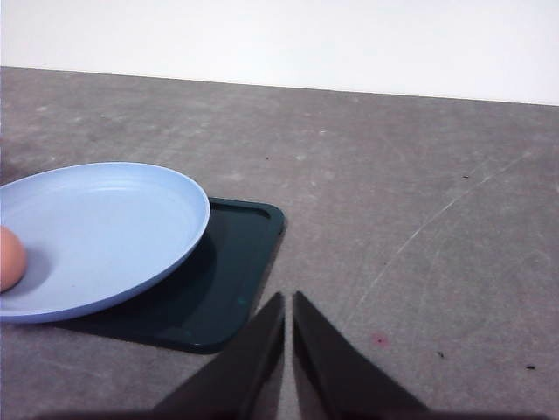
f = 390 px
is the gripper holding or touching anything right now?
No, the gripper fingers look empty.
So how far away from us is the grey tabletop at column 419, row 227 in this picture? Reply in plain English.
Somewhere near 35.7 cm.
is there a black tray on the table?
Yes, there's a black tray lying on the table.
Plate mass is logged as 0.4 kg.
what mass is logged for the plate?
0.4 kg
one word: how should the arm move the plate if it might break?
Gently
